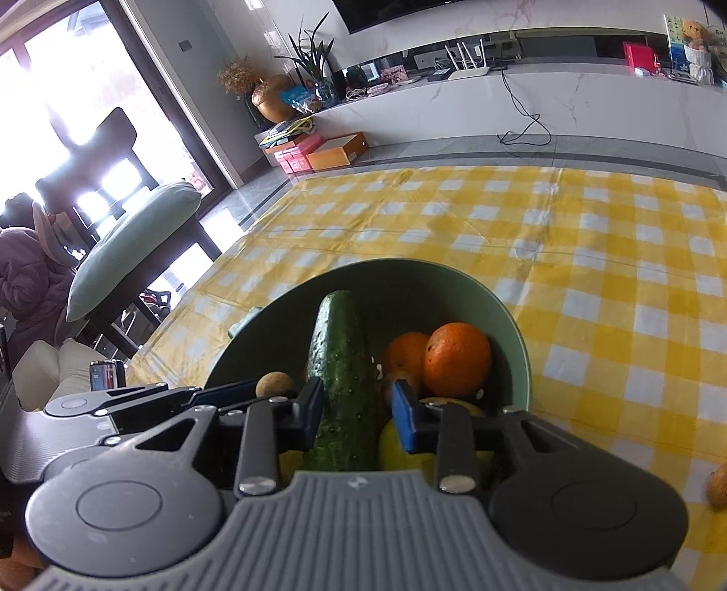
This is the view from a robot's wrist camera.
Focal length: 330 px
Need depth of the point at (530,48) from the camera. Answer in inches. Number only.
44.3

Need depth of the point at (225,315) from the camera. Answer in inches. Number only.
16.2

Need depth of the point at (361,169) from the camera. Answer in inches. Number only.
64.8

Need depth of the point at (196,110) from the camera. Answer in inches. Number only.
78.5

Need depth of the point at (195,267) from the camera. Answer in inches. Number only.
69.1

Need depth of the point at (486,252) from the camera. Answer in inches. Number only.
12.0

